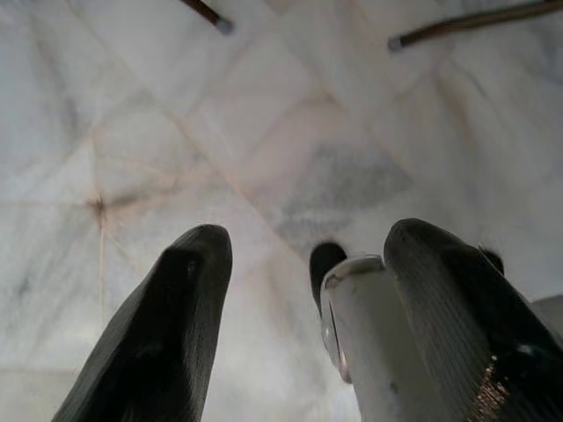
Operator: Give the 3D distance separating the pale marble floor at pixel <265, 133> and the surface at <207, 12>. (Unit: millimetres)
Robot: 248 mm
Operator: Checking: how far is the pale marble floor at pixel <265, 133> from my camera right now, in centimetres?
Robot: 68.0 cm
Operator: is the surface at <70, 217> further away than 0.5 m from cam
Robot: Yes
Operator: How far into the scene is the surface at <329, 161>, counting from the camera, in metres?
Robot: 0.668 m
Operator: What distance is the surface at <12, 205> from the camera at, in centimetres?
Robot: 71.5 cm
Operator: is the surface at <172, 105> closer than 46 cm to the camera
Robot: No
